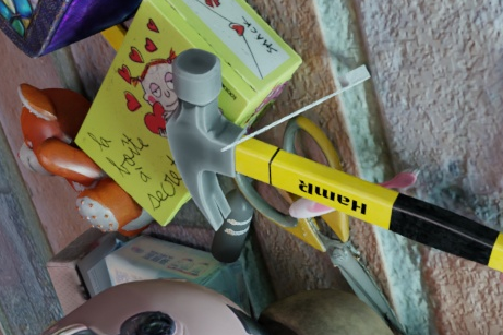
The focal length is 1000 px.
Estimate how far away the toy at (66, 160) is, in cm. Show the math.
Endpoints: (28, 83), (107, 232)
Physical span ≈ 16.8 cm
Apparent span = √((107 − 28)² + (232 − 83)²) = 169 px
Depth = focal length × physical span ÷ apparent span = 1000 × 16.8 ÷ 169 = 99.4 cm
